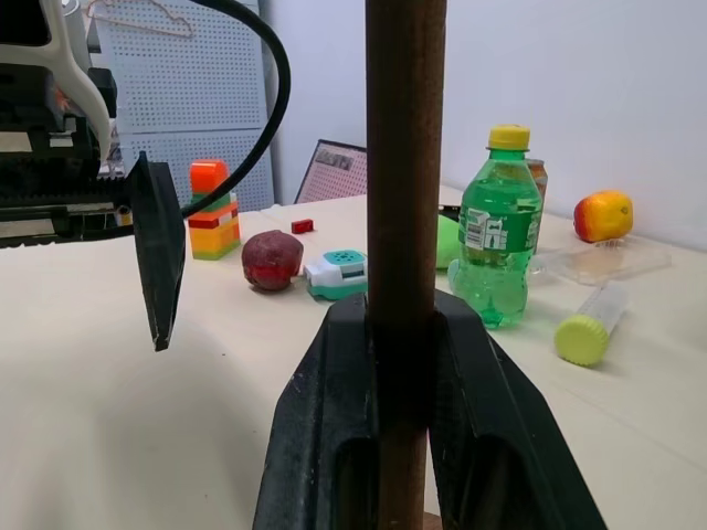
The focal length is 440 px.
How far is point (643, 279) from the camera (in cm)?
46.6
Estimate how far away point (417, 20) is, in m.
0.065
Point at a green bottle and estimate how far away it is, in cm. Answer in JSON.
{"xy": [494, 231], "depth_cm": 33.6}
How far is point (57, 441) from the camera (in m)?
0.241
